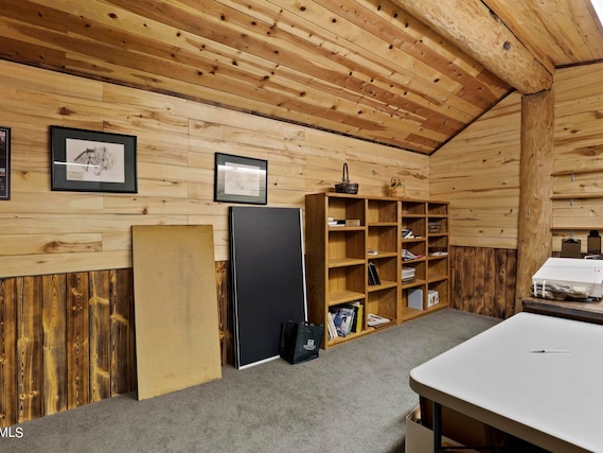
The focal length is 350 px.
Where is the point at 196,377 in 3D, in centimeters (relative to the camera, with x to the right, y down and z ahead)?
(-77, 110, 250)

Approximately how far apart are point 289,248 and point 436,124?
8.39 ft

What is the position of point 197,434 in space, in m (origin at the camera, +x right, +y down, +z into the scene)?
(-0.59, 1.17, 1.94)

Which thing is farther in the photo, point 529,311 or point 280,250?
point 280,250

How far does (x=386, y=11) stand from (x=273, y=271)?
2.19 meters

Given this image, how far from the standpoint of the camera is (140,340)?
2.31 meters

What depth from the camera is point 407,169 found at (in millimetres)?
4634

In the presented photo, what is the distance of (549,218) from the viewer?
396cm

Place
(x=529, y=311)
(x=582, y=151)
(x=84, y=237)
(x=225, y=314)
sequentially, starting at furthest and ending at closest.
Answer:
(x=582, y=151) → (x=225, y=314) → (x=84, y=237) → (x=529, y=311)

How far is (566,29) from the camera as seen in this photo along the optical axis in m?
3.12

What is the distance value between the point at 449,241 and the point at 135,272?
156 inches

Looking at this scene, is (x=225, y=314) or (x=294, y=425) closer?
(x=294, y=425)

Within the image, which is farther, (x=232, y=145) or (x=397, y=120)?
(x=397, y=120)

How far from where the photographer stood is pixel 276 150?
127 inches

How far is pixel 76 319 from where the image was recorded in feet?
7.19

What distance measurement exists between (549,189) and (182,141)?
389 cm

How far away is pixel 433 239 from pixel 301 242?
2435mm

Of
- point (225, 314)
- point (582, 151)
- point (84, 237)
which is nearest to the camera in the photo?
point (84, 237)

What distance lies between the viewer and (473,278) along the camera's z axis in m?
4.55

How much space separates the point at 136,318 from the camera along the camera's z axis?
90.9 inches

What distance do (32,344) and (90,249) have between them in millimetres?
641

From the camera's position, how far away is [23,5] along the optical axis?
1.75m

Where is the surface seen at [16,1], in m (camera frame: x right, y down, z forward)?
(-1.47, -1.16, 1.73)
